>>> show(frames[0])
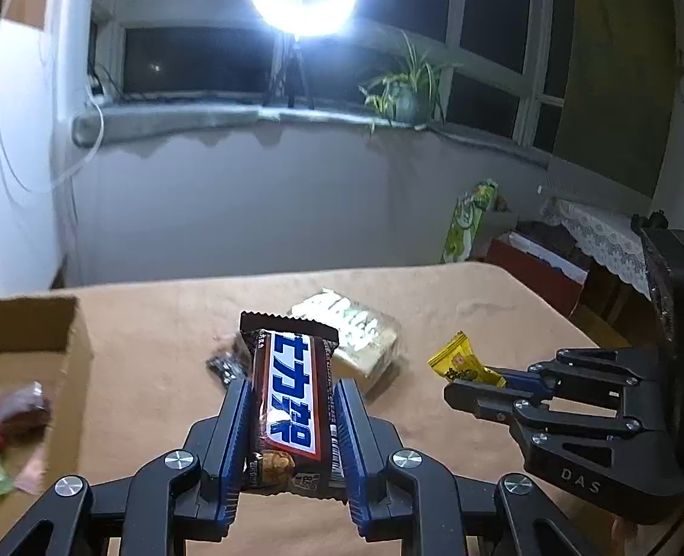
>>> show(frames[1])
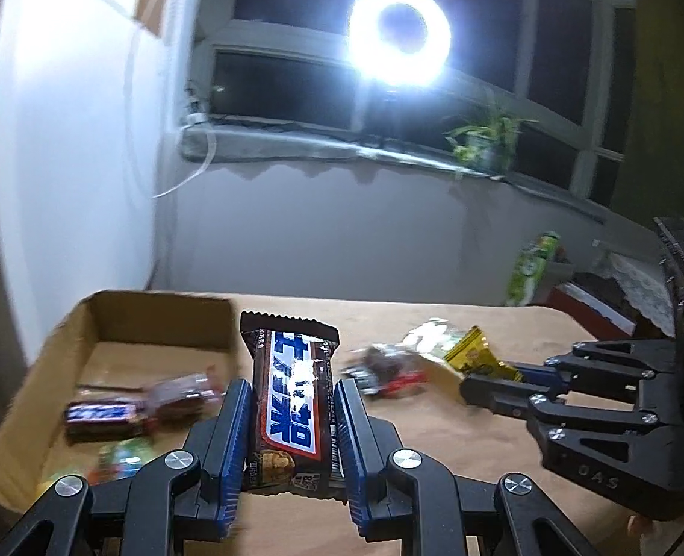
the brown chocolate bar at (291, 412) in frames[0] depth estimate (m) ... 0.11
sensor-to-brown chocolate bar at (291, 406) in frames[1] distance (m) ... 0.11
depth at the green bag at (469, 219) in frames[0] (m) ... 1.09
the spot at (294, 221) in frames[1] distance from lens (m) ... 0.90
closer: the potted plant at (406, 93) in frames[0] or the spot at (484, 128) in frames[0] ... potted plant at (406, 93) in frames[0]
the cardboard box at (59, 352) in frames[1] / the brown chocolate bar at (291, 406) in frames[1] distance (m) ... 0.28
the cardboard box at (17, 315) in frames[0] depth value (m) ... 0.26
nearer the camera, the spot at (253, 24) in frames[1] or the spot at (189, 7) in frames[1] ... spot at (189, 7) in frames[1]
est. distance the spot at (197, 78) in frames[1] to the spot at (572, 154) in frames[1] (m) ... 2.20
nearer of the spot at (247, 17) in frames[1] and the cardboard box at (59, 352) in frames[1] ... cardboard box at (59, 352) in frames[1]
